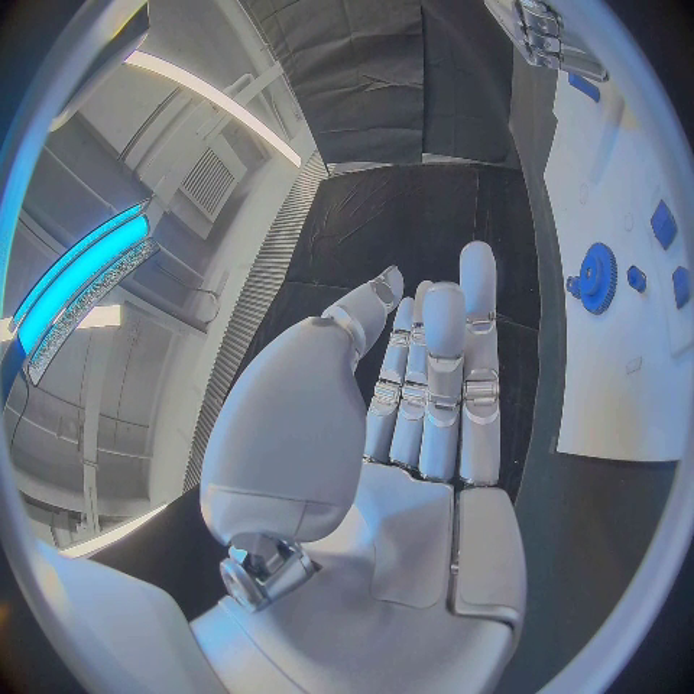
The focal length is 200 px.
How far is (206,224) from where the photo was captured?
156.7cm

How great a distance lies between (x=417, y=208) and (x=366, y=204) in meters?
0.300

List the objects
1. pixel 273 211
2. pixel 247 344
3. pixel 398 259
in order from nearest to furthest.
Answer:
pixel 398 259, pixel 247 344, pixel 273 211

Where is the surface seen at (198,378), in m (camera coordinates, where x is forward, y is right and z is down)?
(1.335, -1.257, 0.202)

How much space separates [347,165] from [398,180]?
17.97 inches

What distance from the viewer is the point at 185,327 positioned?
53.07 inches

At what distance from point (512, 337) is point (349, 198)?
1070 mm

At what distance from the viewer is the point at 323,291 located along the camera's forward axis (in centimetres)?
99.1

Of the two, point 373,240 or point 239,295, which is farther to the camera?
point 239,295

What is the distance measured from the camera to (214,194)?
1.506 metres

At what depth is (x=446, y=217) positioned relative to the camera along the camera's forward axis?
0.811 metres

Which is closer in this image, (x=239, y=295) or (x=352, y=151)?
(x=352, y=151)

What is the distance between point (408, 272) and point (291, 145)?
6.795ft

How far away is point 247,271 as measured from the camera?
4.559 ft

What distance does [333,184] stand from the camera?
119.3 centimetres

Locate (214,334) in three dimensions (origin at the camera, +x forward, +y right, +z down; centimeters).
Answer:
(138.2, -111.2, -8.5)

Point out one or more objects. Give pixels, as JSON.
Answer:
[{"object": "gear", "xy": [594, 276]}, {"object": "board", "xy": [622, 333]}]

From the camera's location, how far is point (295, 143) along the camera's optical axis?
173.0cm
